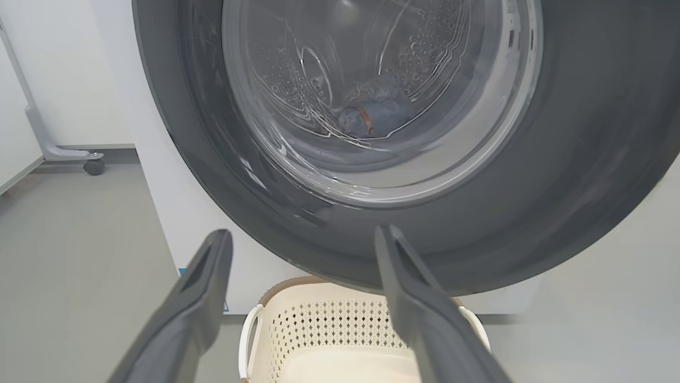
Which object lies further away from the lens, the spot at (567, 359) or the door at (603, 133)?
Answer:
spot at (567, 359)
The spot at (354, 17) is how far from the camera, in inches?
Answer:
17
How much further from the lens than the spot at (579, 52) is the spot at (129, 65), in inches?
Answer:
5
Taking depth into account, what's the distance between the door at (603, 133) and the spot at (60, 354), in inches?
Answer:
31
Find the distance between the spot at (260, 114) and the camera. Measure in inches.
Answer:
18
